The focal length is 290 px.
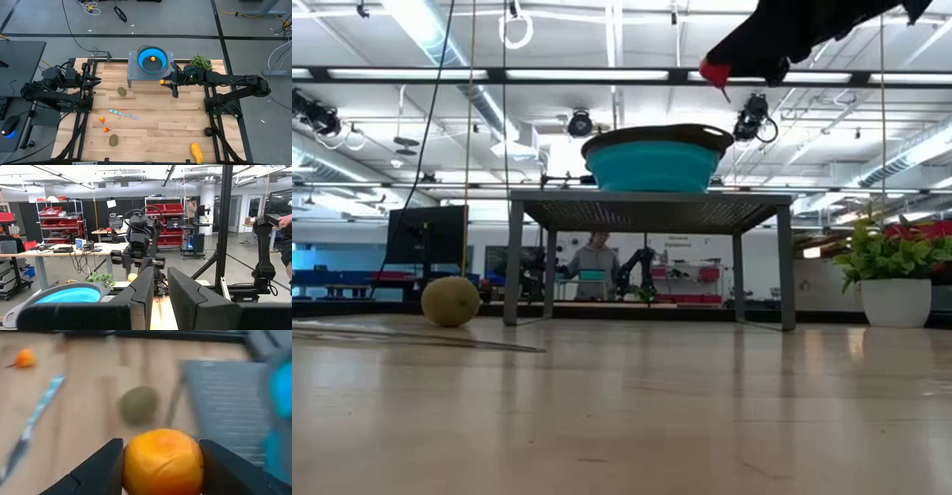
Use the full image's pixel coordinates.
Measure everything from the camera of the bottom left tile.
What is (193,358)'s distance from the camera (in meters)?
0.610

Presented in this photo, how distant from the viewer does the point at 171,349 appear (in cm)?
62.4

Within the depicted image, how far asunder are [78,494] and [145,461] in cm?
3.8

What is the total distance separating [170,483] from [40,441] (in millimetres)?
366

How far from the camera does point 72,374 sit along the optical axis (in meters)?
0.531

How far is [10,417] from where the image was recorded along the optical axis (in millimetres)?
445

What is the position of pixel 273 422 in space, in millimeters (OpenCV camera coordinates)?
(81, 6, 185)

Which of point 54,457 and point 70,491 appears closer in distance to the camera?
point 70,491

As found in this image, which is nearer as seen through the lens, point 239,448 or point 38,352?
point 239,448

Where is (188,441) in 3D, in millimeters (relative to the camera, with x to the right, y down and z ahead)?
(15, 11, 105)

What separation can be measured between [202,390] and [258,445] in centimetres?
8.1

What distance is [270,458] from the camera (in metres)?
0.232

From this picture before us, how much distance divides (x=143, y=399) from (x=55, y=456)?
0.152 meters

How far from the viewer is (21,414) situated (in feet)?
1.483

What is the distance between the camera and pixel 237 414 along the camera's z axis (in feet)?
0.958

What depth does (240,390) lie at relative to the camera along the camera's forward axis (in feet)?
1.048

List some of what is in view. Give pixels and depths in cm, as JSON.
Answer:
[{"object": "small orange fruit", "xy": [162, 467], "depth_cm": 9.6}]

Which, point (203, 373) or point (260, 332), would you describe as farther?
point (260, 332)
